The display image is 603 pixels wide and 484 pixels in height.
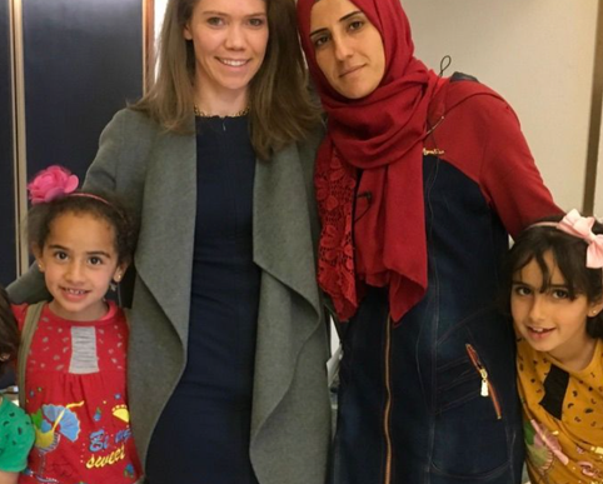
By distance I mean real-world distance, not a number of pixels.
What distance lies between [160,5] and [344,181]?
319cm

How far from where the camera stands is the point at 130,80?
4.30m

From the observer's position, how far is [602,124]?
9.08ft

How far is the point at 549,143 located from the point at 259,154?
1.69 metres

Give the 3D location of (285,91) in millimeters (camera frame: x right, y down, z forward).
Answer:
(-29, -272, 1529)

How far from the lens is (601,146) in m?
2.78

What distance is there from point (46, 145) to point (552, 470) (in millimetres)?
3095

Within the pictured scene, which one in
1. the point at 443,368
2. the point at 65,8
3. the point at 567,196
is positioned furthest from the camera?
the point at 65,8

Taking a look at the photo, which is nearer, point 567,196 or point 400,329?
point 400,329

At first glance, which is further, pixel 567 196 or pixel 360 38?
pixel 567 196

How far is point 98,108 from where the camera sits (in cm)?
416

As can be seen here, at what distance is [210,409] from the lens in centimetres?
144

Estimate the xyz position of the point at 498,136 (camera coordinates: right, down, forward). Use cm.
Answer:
(31, -16, 133)

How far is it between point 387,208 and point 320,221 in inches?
7.3

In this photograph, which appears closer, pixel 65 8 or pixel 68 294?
pixel 68 294

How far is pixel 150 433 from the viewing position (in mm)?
1437

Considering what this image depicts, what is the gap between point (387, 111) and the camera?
53.0 inches

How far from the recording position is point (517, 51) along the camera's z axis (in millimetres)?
2902

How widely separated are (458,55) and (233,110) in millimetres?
1719

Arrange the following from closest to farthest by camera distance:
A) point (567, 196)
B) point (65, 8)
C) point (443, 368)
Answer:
point (443, 368), point (567, 196), point (65, 8)

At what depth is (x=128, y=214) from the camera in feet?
4.93

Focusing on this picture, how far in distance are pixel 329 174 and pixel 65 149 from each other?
2860 millimetres

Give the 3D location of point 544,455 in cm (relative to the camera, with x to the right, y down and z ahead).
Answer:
(42, 37, 146)
